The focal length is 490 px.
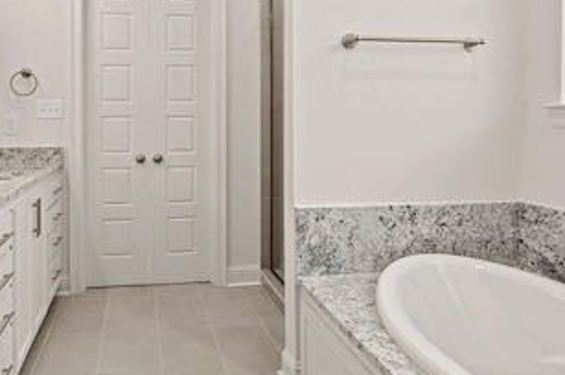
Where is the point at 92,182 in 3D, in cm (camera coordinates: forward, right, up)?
(310, -127, 3)

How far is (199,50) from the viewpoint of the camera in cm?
315

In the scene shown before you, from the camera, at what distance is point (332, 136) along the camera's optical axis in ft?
6.72

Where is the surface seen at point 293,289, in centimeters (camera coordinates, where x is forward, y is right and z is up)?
(213, 3, -41)

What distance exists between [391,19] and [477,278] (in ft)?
3.50

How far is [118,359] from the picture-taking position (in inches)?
91.3

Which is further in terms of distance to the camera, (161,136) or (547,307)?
(161,136)

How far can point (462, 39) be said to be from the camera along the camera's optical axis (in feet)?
6.98

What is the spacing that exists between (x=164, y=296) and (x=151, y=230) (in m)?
0.44

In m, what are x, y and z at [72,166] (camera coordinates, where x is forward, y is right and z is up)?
(2.94, -1.34, 0.14)

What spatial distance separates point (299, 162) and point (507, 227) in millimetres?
979

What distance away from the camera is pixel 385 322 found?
5.06ft

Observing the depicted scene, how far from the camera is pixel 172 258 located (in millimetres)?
3324

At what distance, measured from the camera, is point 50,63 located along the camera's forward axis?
2.81m

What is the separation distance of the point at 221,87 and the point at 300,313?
63.6 inches

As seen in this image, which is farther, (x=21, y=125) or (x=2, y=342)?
(x=21, y=125)

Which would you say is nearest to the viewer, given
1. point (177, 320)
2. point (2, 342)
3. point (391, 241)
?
point (2, 342)

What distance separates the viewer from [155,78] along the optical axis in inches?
122

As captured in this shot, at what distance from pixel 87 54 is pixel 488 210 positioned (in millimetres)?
2440

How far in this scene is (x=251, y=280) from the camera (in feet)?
11.2

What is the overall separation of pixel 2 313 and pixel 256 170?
1859 mm

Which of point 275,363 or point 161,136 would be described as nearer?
point 275,363

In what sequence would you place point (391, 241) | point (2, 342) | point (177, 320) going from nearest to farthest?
point (2, 342) < point (391, 241) < point (177, 320)
